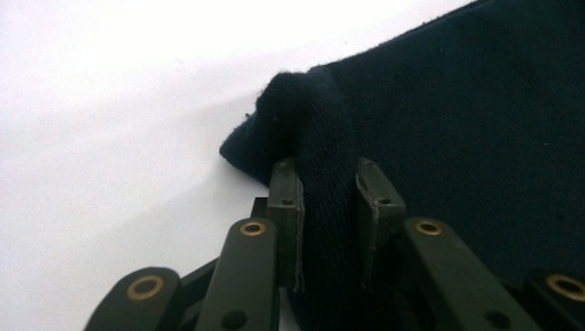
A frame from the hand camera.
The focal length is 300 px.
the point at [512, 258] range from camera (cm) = 9.7
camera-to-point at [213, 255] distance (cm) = 10.2
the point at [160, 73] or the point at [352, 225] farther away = point at [160, 73]
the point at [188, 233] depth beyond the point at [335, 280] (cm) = 2.5
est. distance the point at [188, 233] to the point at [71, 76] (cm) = 9.0
